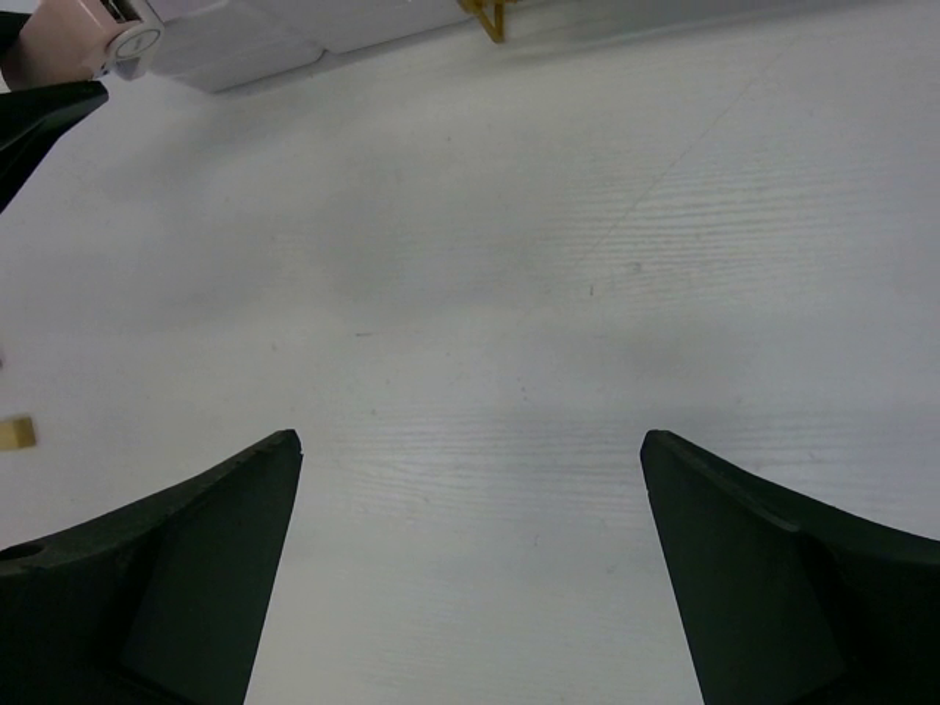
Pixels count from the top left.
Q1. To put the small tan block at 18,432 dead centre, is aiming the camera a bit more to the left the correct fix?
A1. Yes.

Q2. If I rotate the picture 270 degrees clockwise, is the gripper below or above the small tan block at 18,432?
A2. Above.

